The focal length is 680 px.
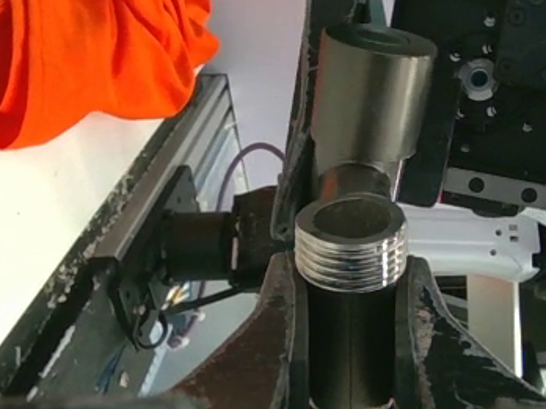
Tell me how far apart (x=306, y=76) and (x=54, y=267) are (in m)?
0.311

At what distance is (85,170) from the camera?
1.689 ft

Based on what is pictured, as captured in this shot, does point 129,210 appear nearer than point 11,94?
No

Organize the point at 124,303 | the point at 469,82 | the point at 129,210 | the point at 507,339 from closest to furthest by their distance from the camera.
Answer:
the point at 469,82
the point at 124,303
the point at 129,210
the point at 507,339

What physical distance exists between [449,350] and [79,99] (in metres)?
0.386

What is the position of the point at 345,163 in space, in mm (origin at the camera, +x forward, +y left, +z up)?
(170, -19, 10)

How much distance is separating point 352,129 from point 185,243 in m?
0.451

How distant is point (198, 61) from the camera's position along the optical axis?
61.6cm

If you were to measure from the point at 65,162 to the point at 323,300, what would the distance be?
40.4cm

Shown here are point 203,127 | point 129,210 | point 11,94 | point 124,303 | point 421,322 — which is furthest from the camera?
point 203,127

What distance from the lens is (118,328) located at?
0.546 m

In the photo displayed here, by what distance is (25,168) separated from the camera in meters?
0.441

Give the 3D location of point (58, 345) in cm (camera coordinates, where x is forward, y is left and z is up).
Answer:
(46.6, 13.7, -9.1)

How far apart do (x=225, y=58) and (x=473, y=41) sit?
2.080 feet

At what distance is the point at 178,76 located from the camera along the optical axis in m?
0.581

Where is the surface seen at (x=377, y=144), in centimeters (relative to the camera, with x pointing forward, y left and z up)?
(16.7, -2.6, 1.5)

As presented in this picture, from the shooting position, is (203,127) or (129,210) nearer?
(129,210)

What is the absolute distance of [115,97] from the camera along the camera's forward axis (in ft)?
1.650

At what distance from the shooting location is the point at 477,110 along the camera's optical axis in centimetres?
25.0

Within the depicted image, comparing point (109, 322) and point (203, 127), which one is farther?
point (203, 127)

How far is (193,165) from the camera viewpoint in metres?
0.726

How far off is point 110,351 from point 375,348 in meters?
0.472

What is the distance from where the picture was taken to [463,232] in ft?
1.868
